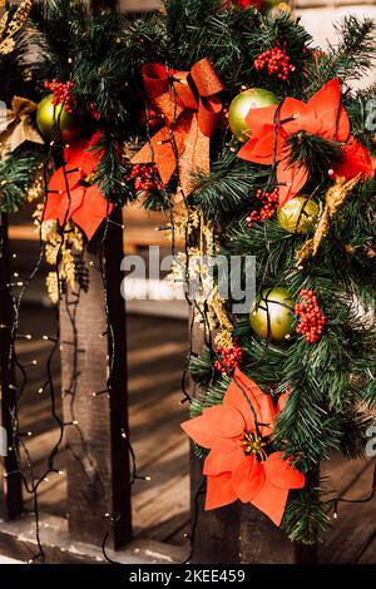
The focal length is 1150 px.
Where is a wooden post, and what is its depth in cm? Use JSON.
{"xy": [103, 407], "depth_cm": 200.2}
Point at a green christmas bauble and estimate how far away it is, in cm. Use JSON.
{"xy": [272, 315], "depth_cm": 167.6}
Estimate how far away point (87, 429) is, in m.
2.031
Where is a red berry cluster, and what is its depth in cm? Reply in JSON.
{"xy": [310, 317], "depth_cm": 161.2}
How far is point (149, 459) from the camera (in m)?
2.693
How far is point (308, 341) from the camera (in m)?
1.629
